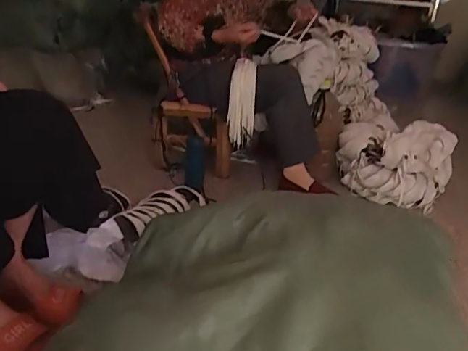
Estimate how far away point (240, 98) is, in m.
1.52
